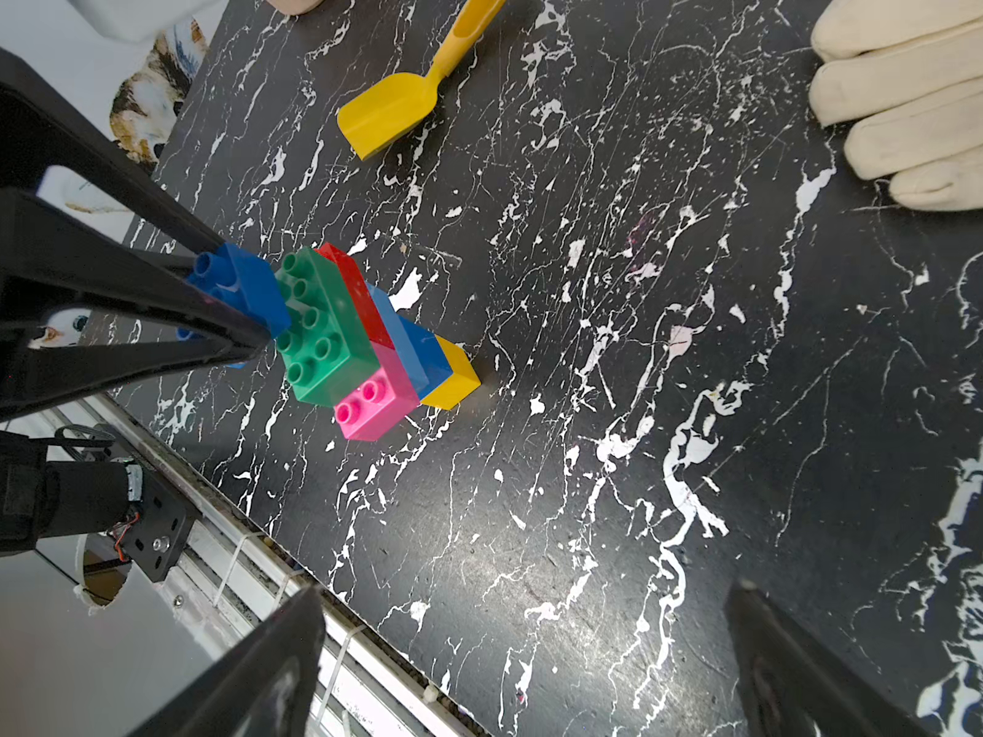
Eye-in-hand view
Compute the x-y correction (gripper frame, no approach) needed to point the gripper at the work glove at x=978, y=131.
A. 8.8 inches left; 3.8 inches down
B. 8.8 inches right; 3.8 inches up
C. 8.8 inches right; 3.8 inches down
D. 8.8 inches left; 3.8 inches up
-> B
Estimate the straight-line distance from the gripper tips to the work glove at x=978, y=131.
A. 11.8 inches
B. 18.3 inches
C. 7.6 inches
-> A
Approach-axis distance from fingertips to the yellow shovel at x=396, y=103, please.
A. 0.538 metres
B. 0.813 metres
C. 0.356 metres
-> C
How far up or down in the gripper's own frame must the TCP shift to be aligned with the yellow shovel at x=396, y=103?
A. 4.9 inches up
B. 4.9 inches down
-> A
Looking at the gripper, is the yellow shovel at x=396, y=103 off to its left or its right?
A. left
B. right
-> A
